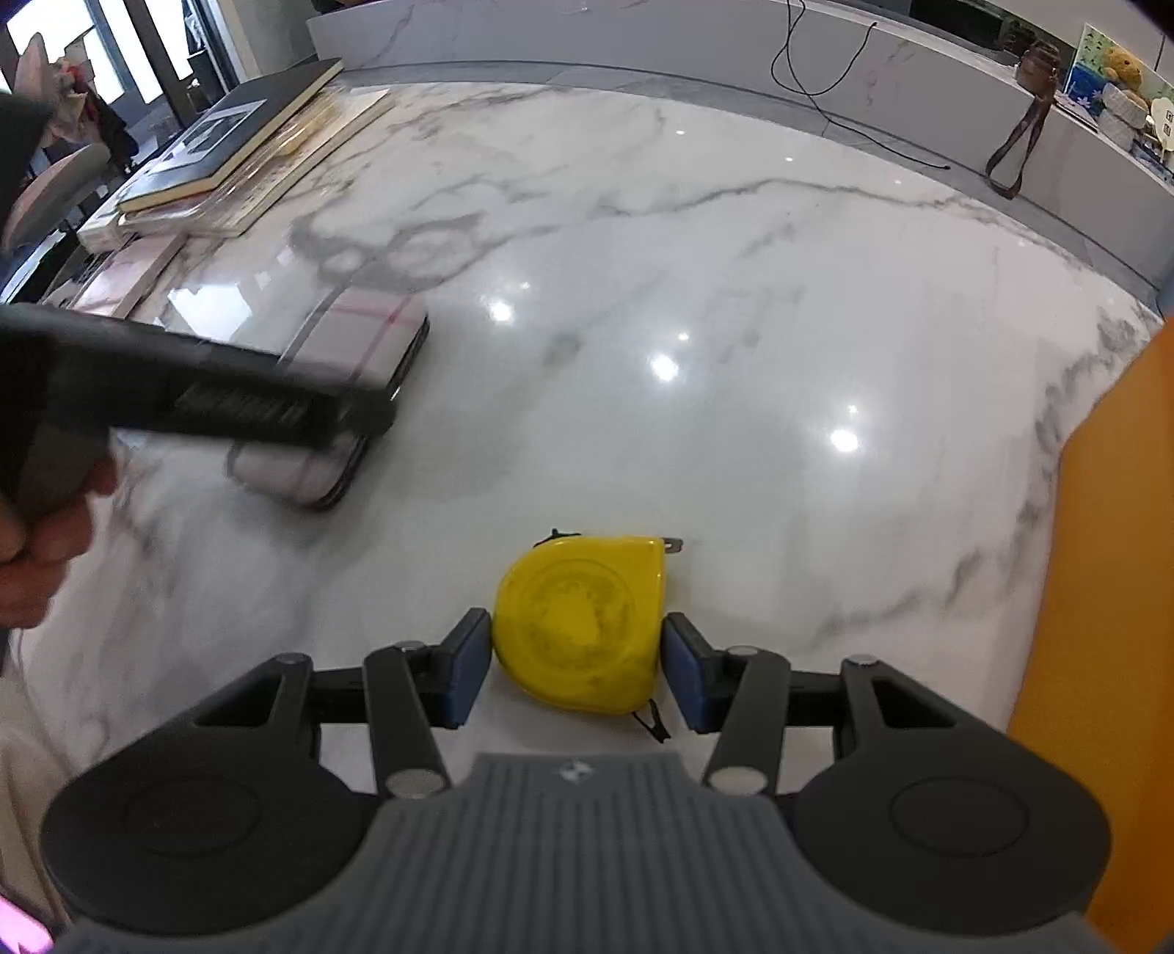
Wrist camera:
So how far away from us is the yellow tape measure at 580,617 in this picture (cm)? Around 13.4 cm
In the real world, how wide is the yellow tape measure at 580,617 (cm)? Around 4.2 cm
